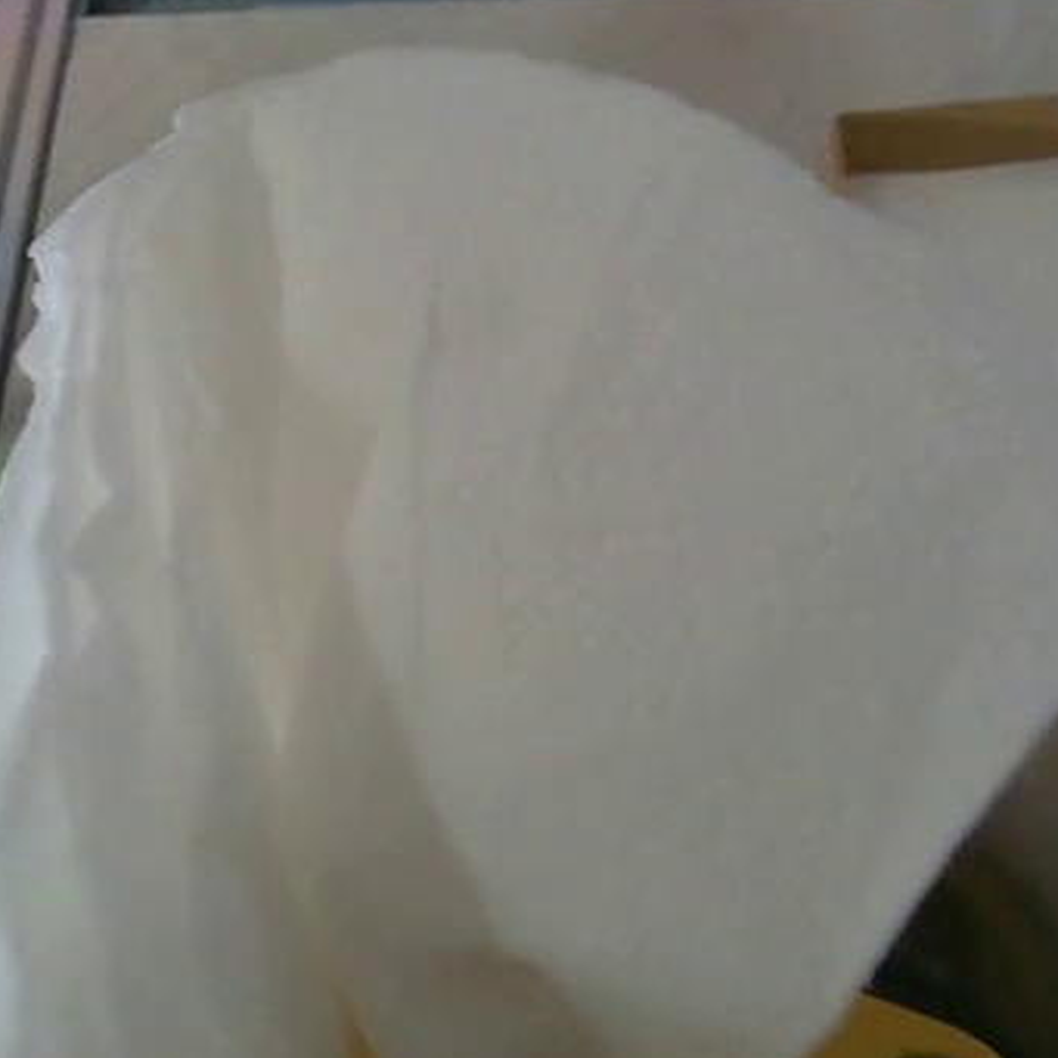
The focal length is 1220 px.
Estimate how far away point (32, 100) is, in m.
0.574
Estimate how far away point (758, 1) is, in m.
0.565
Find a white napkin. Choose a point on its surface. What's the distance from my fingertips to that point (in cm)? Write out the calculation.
Where the fingertips would meet: pixel (383, 945), depth ≈ 9.3 cm
White napkin: pixel (566, 578), depth ≈ 6.8 cm
Ahead = object depth - fingertip depth = 6.8 - 9.3 = -2.5 cm
Right of the fingertips ≈ 1.0 cm
Down from the fingertips ≈ -3.0 cm
Straight-line distance = sqrt(ahead^2 + right^2 + down^2) = sqrt((-2.5)^2 + 1.0^2 + (-3.0)^2) = 4.0 cm
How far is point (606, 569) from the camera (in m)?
0.068
